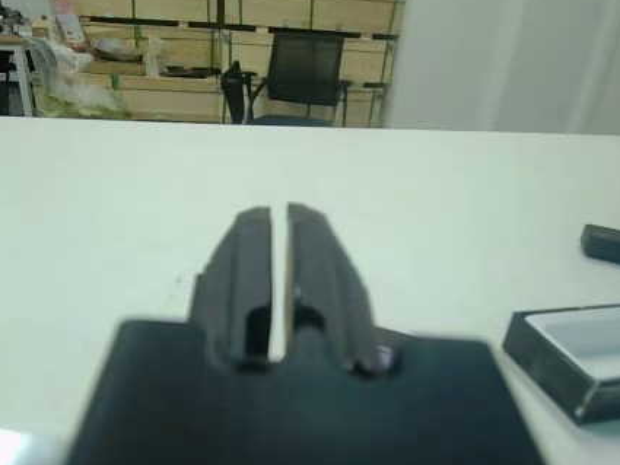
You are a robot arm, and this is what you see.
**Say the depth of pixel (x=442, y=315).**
22.9 centimeters.

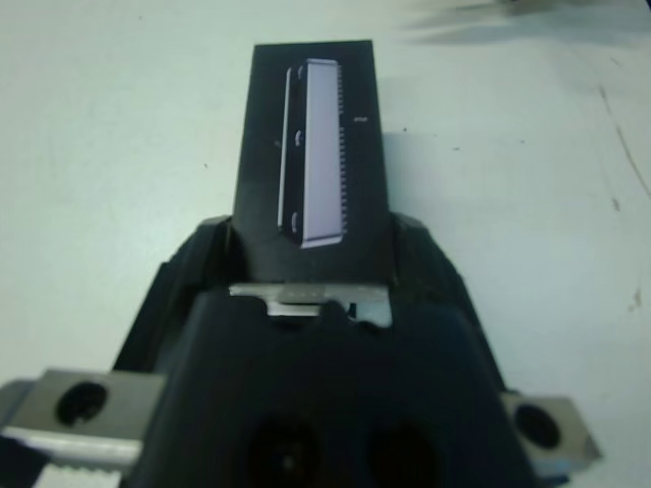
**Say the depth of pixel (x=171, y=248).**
18.2 centimeters.

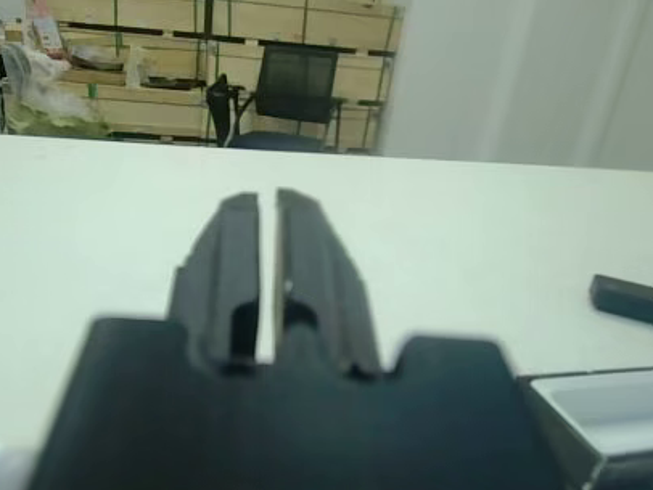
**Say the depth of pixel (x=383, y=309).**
29.3 centimeters.

